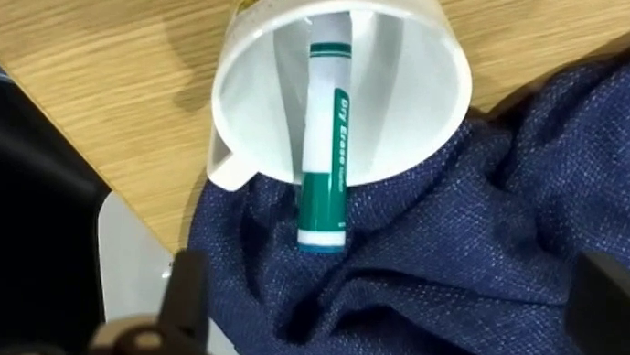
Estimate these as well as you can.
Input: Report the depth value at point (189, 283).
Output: I'd say 13.5 centimetres.
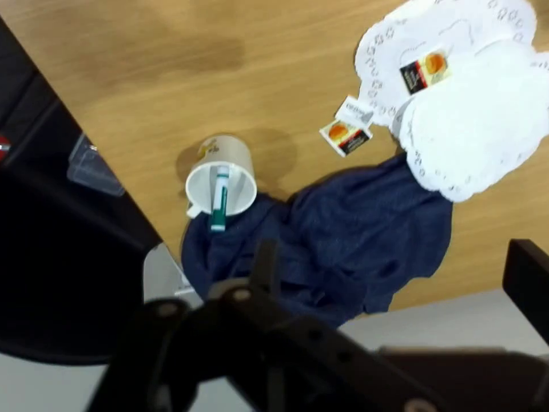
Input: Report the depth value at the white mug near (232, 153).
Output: I'd say 58.4 centimetres.
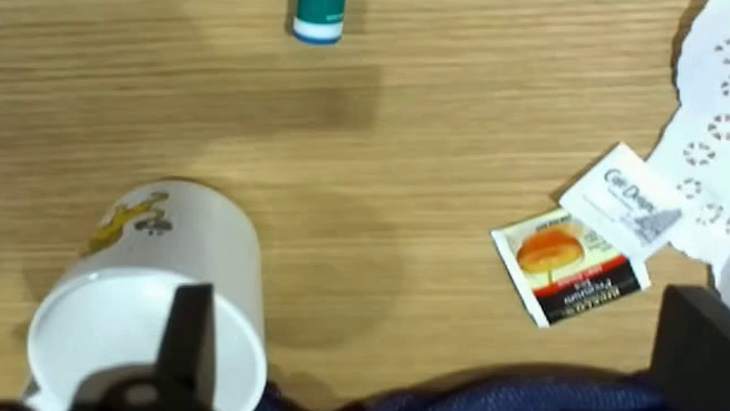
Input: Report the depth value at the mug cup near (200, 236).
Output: I'd say 32.8 centimetres.
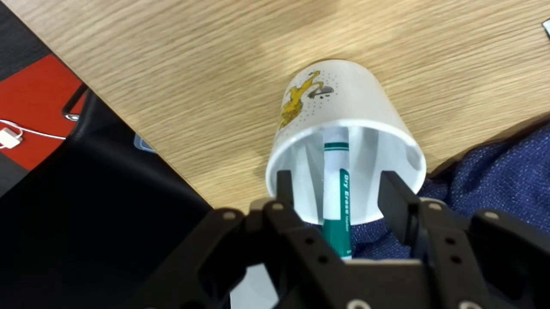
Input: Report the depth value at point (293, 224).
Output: I'd say 11.0 centimetres.
